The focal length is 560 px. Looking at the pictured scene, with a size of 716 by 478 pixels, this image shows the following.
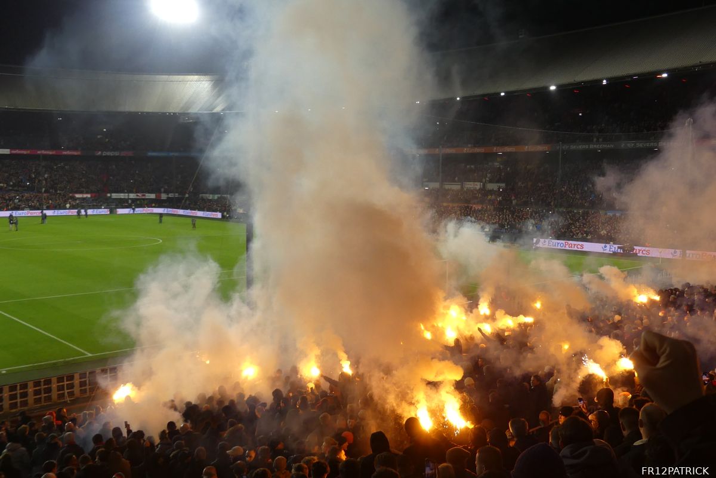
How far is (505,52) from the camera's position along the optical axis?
108ft

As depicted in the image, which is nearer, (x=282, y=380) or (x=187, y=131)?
(x=282, y=380)

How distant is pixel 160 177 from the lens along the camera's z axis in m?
53.3

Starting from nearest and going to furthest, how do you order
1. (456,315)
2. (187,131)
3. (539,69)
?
(456,315), (539,69), (187,131)

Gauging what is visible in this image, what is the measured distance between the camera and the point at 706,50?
79.3 ft

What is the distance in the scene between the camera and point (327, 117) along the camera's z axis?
9.27 m

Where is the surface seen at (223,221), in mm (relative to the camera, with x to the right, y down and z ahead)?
(-9888, -1294, 41281)

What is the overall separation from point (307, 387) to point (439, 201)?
86.8 feet

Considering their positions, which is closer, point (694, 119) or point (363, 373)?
point (363, 373)

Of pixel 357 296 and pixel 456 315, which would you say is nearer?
pixel 357 296

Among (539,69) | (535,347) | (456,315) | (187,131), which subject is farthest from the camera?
(187,131)

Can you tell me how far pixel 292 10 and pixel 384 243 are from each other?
3.90 m

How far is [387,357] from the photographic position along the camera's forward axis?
812 centimetres

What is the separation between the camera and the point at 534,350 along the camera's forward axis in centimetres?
888

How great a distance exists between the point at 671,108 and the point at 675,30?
4476 mm

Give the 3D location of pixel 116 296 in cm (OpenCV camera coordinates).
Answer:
(-742, 176, 1722)

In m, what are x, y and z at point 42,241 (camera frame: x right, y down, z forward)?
(-15.61, 0.13, 27.75)

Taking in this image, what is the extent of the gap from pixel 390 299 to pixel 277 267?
243 cm

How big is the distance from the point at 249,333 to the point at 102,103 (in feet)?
137

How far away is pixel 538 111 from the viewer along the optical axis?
35.4m

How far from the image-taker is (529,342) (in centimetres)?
944

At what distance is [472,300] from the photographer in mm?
16672

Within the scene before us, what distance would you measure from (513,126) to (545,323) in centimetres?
2747
